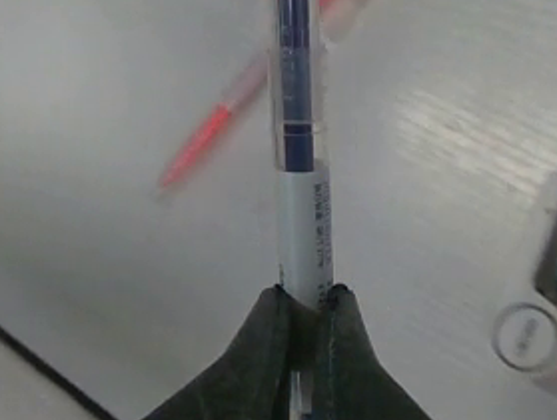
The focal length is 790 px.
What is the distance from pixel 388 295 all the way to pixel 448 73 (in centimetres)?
8.5

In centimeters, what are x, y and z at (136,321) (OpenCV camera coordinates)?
(-6.0, 4.7, 33.9)

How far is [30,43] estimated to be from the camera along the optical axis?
0.389 m

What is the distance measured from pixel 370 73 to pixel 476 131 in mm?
49

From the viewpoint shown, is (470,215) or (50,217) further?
(50,217)

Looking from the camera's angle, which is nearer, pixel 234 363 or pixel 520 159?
pixel 234 363

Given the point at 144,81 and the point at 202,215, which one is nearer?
the point at 202,215

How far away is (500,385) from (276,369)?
0.601 feet

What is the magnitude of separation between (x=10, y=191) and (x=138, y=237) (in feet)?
0.262

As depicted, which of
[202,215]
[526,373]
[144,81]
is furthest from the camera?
[144,81]

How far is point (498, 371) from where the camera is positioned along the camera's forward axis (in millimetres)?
264

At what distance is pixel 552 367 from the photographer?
0.235 m

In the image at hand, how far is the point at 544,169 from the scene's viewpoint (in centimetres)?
26.6

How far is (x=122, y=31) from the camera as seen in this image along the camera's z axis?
36.2 centimetres

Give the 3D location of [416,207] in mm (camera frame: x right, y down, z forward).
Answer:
(51, -1, 286)

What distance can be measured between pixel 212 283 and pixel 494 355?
118mm

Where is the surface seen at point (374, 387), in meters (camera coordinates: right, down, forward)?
(0.012, 0.021, 0.094)

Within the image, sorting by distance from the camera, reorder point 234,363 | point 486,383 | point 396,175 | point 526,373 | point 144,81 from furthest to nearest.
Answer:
point 144,81 → point 396,175 → point 486,383 → point 526,373 → point 234,363

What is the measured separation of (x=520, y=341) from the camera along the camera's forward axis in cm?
23.9

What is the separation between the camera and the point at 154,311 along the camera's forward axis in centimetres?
33.5

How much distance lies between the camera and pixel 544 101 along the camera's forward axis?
0.880ft

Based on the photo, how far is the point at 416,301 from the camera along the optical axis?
281 millimetres

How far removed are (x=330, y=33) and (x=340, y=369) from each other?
230 mm
